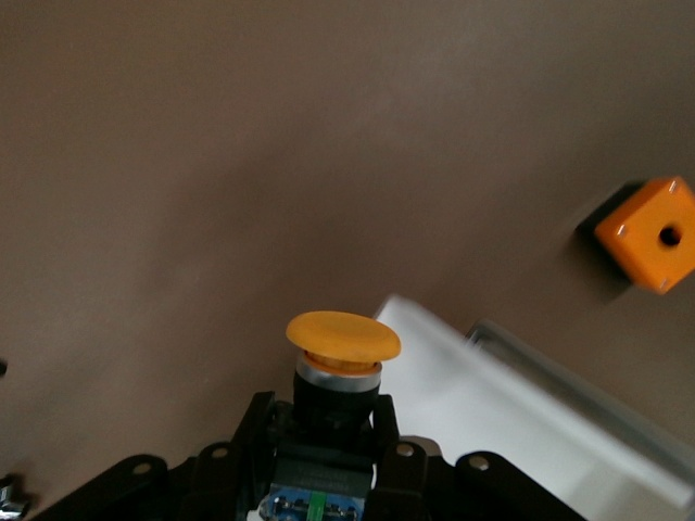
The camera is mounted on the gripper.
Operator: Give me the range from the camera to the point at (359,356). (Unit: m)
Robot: ~0.133 meters
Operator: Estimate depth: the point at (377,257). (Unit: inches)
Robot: ~17.1 inches
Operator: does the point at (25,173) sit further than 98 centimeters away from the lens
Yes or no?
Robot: no
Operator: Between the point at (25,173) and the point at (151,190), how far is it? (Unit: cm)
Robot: ~12.6 centimeters
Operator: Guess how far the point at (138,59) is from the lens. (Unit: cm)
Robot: ~40.2 centimeters
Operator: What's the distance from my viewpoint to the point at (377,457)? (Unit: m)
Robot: ~0.126 meters
